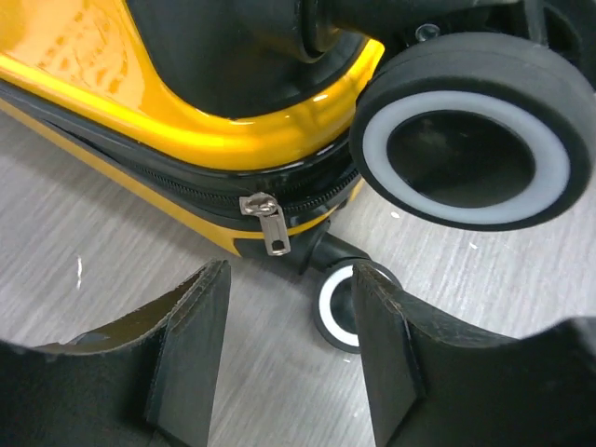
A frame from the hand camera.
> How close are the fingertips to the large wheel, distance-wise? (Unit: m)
0.090
